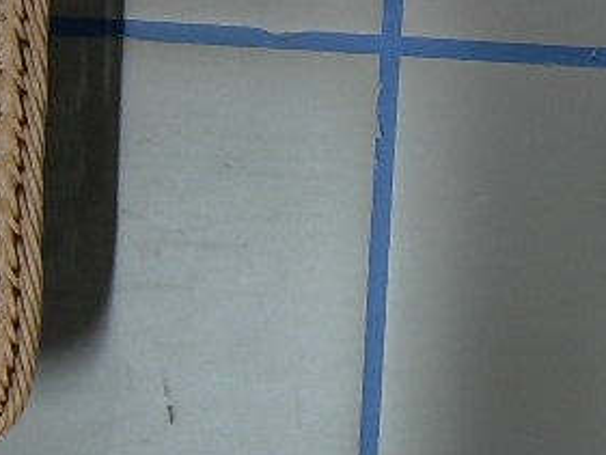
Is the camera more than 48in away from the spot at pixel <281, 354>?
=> Nope
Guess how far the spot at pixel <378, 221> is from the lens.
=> 0.505m
